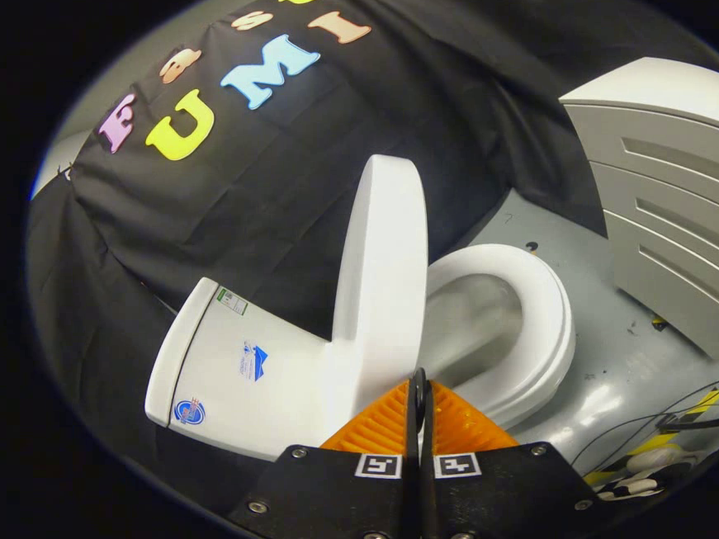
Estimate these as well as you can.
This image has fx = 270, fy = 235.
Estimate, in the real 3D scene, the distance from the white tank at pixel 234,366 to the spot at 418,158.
1029 mm
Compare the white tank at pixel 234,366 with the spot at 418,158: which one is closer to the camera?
the white tank at pixel 234,366
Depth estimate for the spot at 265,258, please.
1058 mm
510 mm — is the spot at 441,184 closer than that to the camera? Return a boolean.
false
